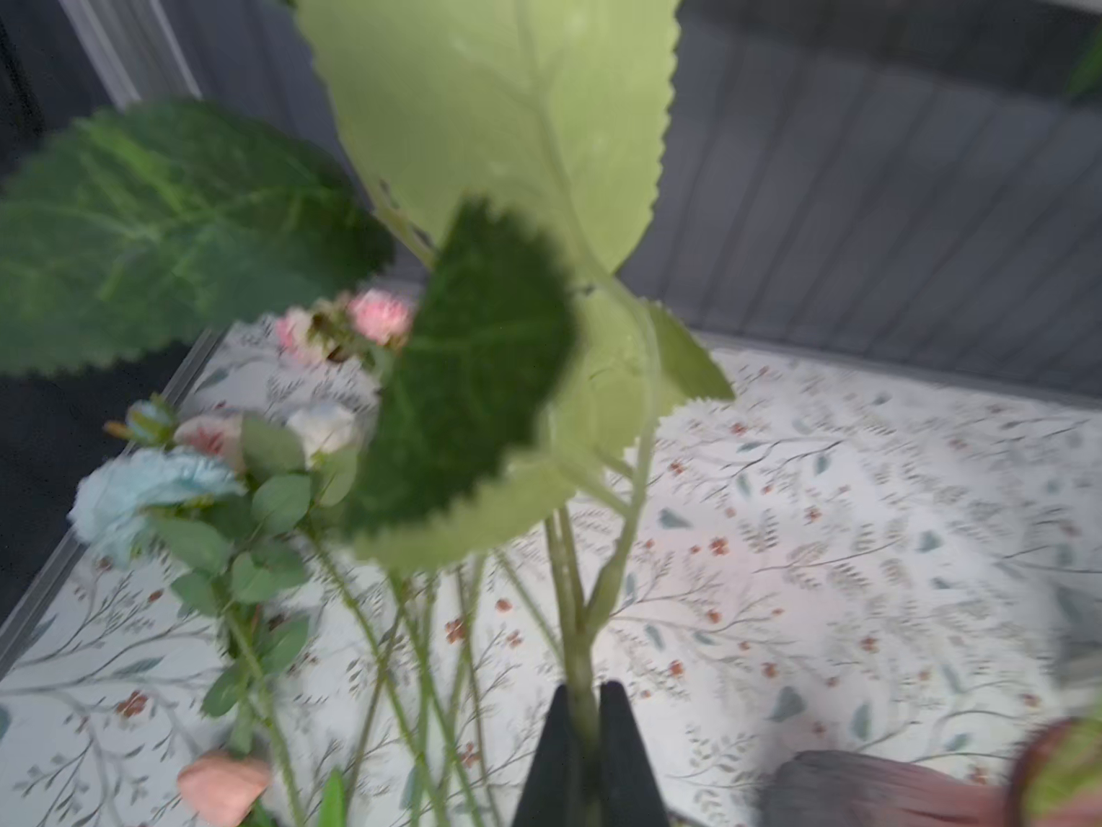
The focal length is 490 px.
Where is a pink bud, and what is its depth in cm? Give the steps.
Pixel: (223, 783)
Edge pixels: (193, 763), (252, 805)
Size in the image = √((252 − 193)² + (805 − 763)²) = 72 px
Actual size ≈ 4.2 cm
Depth = focal length × actual size / size in the image = 490 × 4.2 / 72 = 28.6 cm
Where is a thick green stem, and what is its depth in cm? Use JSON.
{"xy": [242, 636], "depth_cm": 32.1}
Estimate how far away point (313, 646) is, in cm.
35.5
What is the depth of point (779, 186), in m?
0.472
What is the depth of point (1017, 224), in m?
0.480
